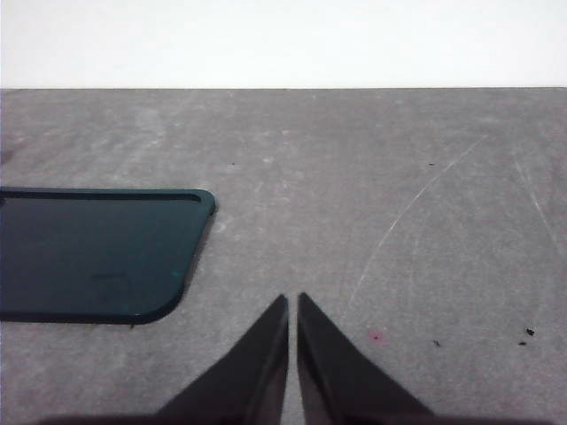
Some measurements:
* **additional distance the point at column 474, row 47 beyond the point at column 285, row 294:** 35.4 cm
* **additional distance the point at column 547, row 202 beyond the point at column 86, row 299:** 10.0 cm
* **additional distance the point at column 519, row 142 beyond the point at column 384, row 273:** 19.1 cm
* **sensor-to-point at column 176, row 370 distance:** 23.5 cm
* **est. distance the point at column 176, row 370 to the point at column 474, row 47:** 64.6 cm
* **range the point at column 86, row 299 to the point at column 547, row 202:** 40.3 cm
